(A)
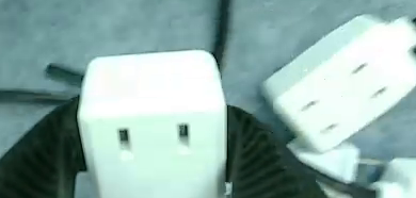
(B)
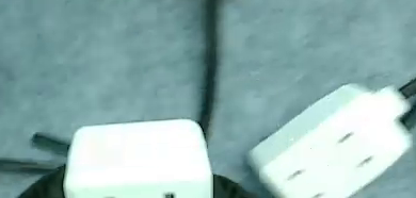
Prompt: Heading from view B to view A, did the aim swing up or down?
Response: down

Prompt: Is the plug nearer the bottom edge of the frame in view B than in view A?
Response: yes

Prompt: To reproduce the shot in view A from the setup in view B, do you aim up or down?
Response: down

